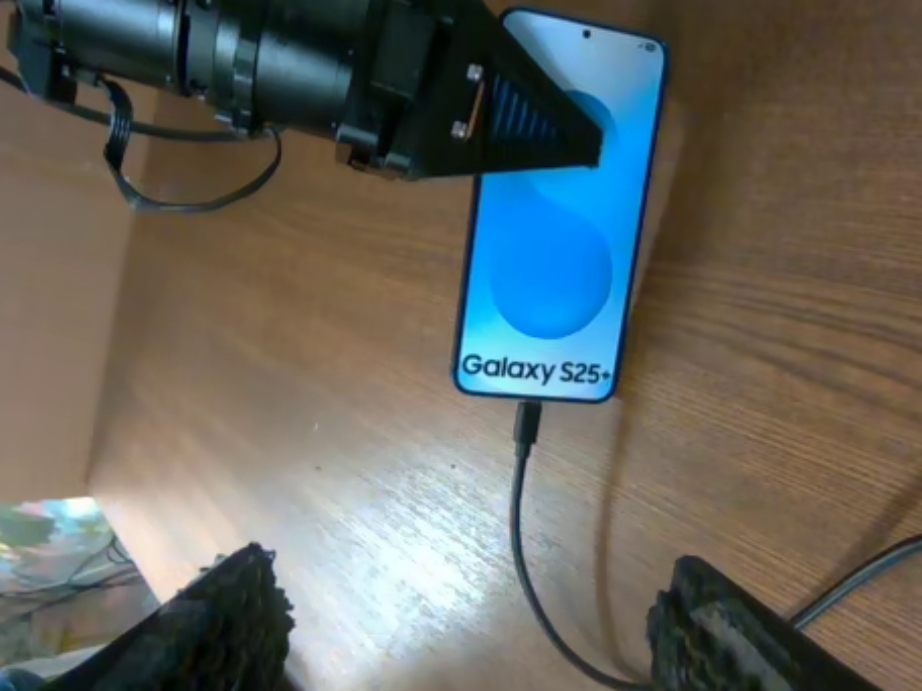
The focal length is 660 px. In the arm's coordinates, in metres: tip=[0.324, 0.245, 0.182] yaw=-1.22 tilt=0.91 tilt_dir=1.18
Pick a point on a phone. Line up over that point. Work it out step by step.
Phone: at (555, 215)
Where the gripper would land: (848, 498)
Gap right in the picture ≈ -0.085 m
Gap up in the picture ≈ 0.110 m
Picture right, in the arm's axes = (cos(yaw), sin(yaw)) = (cos(-1.22), sin(-1.22)) = (0.344, -0.939)
Picture up, in the arm's axes = (-sin(yaw), cos(yaw)) = (0.939, 0.344)
Move = gap right × picture right + gap up × picture up = -0.085 × (0.344, -0.939) + 0.110 × (0.939, 0.344) = (0.074, 0.118) m
Goal = tip + move = (0.324, 0.245) + (0.074, 0.118) = (0.398, 0.363) m
Distance to move = √(0.074² + 0.118²) = 0.139 m
Lined up to begin with (within 0.02 m)? 0.139 ≥ 0.02, so no
